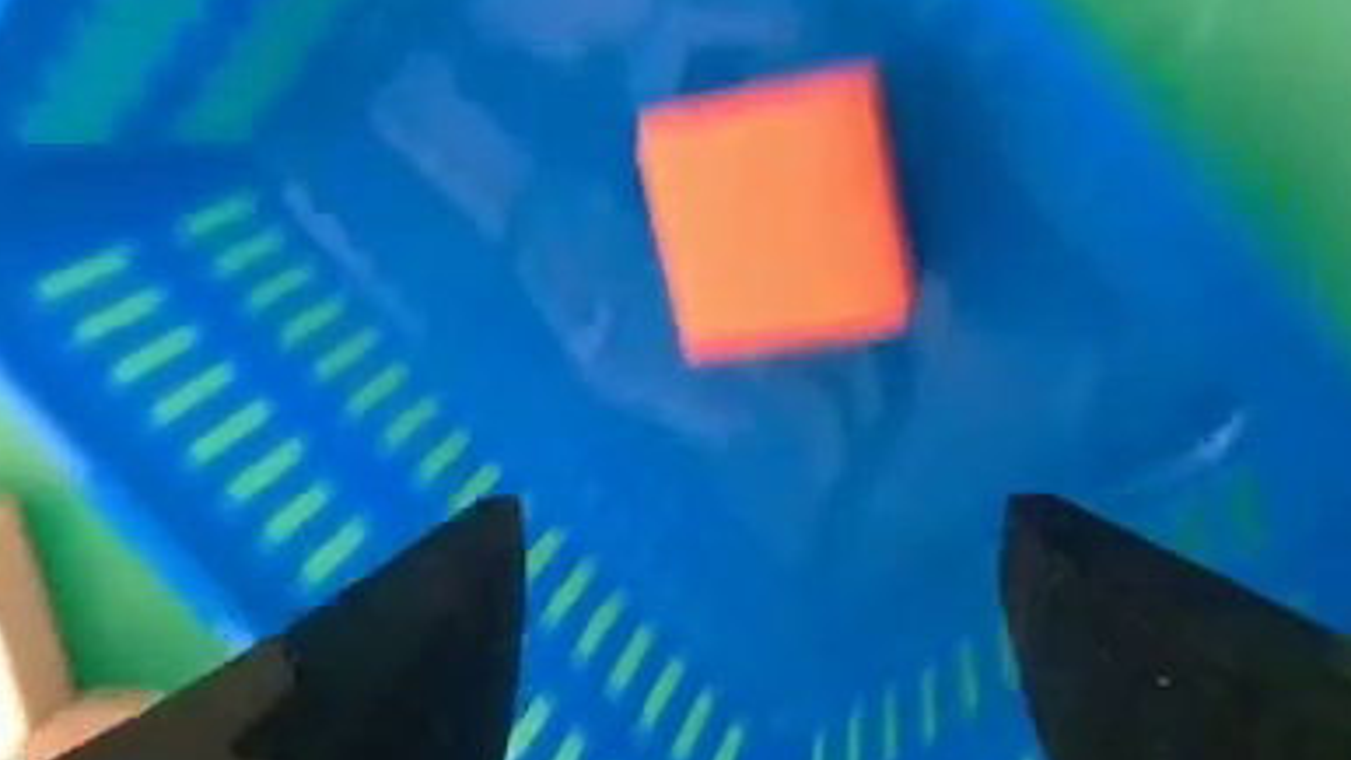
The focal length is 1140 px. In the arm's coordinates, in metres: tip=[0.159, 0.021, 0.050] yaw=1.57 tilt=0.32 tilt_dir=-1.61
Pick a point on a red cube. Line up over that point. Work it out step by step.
Red cube: at (775, 208)
Going straight down, the gripper lands at: (854, 344)
Offset right in the picture: about -0.009 m
Offset up in the picture: about 0.023 m
Picture right, in the arm's axes = (cos(yaw), sin(yaw)) = (cos(1.57), sin(1.57)) = (0.001, 1.000)
Picture up, in the arm's axes = (-sin(yaw), cos(yaw)) = (-1.000, 0.001)
Move = offset right * picture right + offset up * picture up = -0.009 * (0.001, 1.000) + 0.023 * (-1.000, 0.001) = (-0.023, -0.009) m
Target = tip + move = (0.159, 0.021) + (-0.023, -0.009) = (0.136, 0.012) m
Length of the move = sqrt((-0.023)^2 + (-0.009)^2) = 0.025 m
Lined up before the move (within 0.02 m)? 0.025 >= 0.02, so no
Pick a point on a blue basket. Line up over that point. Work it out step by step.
Blue basket: at (229, 236)
Going straight down, the gripper lands at: (854, 344)
Offset right in the picture: about -0.095 m
Offset up in the picture: about 0.012 m
Picture right, in the arm's axes = (cos(yaw), sin(yaw)) = (cos(1.57), sin(1.57)) = (0.001, 1.000)
Picture up, in the arm's axes = (-sin(yaw), cos(yaw)) = (-1.000, 0.001)
Move = offset right * picture right + offset up * picture up = -0.095 * (0.001, 1.000) + 0.012 * (-1.000, 0.001) = (-0.012, -0.095) m
Target = tip + move = (0.159, 0.021) + (-0.012, -0.095) = (0.147, -0.074) m
Length of the move = sqrt((-0.012)^2 + (-0.095)^2) = 0.096 m
Lined up before the move (within 0.02 m)? 0.096 >= 0.02, so no
